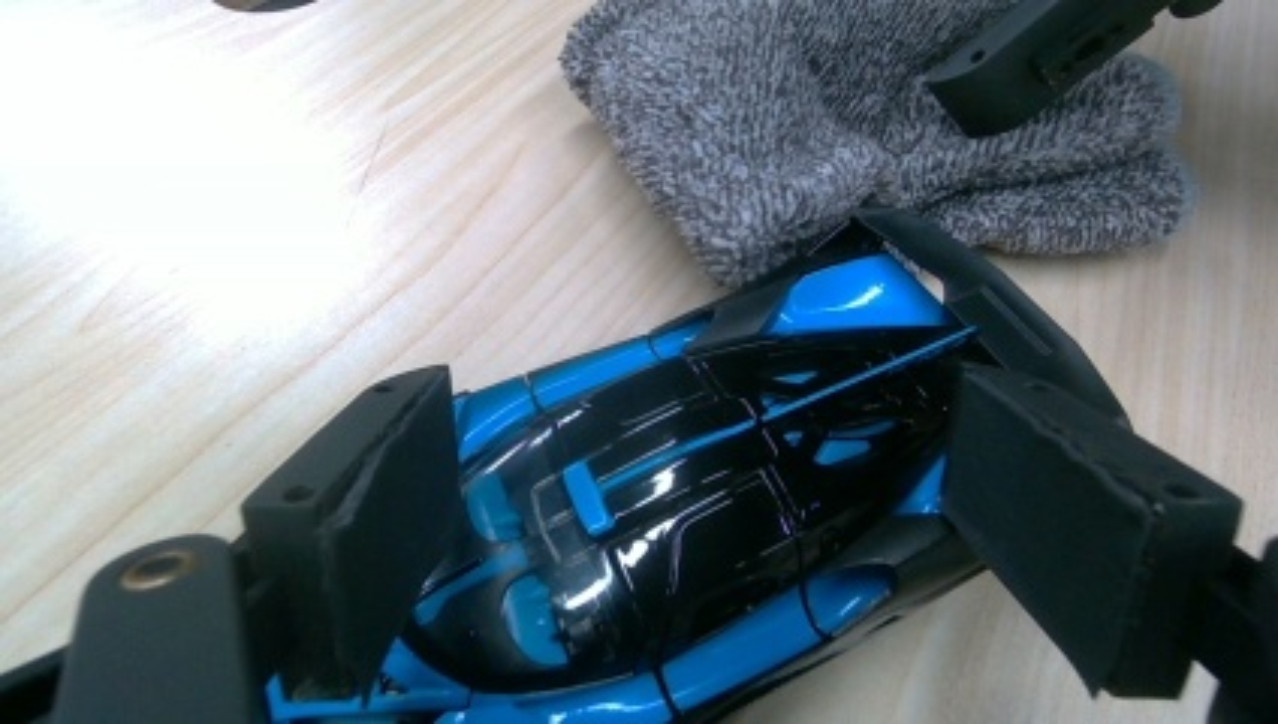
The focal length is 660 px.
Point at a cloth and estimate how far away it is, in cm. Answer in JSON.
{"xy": [770, 113], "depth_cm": 15.8}
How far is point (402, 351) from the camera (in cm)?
15.1
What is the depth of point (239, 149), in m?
0.187
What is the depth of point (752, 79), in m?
0.159
